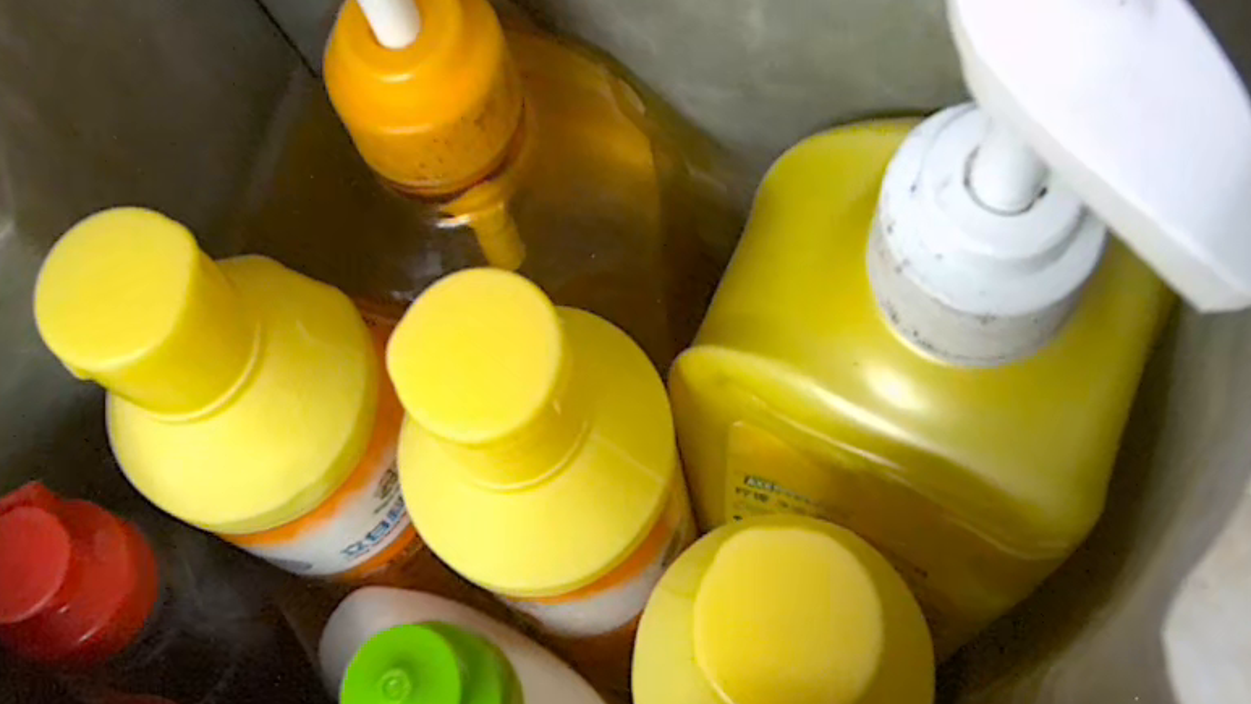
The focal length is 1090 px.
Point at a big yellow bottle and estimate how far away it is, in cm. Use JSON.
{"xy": [905, 381], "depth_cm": 19.5}
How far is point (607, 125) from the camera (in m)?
0.247
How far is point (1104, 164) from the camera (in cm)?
12.9
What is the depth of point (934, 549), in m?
0.211
